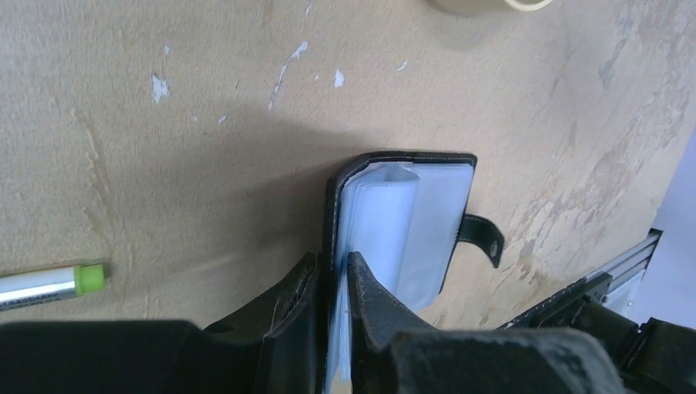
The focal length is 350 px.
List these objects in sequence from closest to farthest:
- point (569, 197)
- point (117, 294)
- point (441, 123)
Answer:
point (117, 294) → point (441, 123) → point (569, 197)

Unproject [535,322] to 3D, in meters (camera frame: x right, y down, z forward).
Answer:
(0.205, 0.137, 0.393)

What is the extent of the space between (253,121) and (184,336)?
0.12 metres

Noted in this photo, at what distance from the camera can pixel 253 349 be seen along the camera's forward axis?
4.4 centimetres

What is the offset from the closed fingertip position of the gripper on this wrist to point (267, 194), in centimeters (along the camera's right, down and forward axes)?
(-3.0, -2.8, 0.5)

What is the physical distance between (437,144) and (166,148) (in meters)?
0.14

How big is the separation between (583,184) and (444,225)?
219mm

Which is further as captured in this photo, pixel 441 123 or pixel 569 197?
pixel 569 197

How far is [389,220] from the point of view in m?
0.17

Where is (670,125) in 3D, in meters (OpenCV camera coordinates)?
(0.403, -0.096, 0.444)

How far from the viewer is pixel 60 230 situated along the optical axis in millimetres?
114

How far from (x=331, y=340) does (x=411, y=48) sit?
13.9cm

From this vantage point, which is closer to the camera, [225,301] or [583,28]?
[225,301]

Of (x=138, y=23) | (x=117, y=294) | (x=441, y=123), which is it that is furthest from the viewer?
(x=441, y=123)

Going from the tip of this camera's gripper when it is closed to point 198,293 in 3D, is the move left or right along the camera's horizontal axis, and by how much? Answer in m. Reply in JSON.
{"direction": "left", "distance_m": 0.059}

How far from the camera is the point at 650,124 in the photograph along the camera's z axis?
40.2 cm

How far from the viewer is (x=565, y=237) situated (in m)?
0.37

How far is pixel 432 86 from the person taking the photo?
0.19 metres

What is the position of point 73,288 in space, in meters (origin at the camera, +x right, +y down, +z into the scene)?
(-0.091, 0.029, 0.113)

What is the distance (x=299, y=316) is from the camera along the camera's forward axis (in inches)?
3.23

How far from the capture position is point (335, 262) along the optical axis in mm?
144

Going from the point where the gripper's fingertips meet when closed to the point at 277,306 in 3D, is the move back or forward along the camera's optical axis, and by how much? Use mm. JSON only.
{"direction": "back", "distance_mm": 63}

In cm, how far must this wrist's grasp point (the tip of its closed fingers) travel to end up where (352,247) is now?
1.3

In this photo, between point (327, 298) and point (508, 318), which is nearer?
point (327, 298)

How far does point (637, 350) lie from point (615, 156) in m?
0.21

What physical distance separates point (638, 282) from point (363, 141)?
2.322ft

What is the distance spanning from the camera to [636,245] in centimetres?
56.4
